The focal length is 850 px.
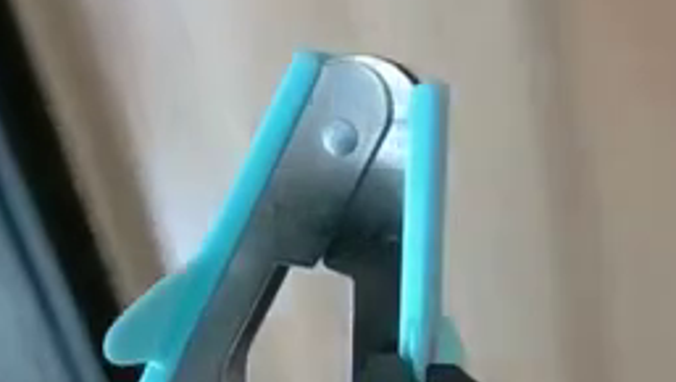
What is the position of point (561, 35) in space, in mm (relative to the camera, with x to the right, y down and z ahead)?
(57, -39, 219)

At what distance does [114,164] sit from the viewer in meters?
0.313

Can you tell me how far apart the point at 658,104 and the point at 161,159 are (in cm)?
16.7

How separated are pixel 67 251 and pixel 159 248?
3.6cm

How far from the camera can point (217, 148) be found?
287mm

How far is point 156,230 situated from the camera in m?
0.318

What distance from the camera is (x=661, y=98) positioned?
214 millimetres

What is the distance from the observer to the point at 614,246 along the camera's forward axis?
9.27 inches

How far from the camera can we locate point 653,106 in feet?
0.707

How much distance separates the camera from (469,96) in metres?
0.238

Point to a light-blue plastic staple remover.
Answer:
[309,219]

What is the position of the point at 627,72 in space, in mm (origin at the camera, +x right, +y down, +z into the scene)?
(72, -29, 215)

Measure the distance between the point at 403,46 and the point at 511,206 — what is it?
0.180 feet

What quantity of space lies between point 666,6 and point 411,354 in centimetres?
13.7

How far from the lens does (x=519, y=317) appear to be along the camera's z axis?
259 mm
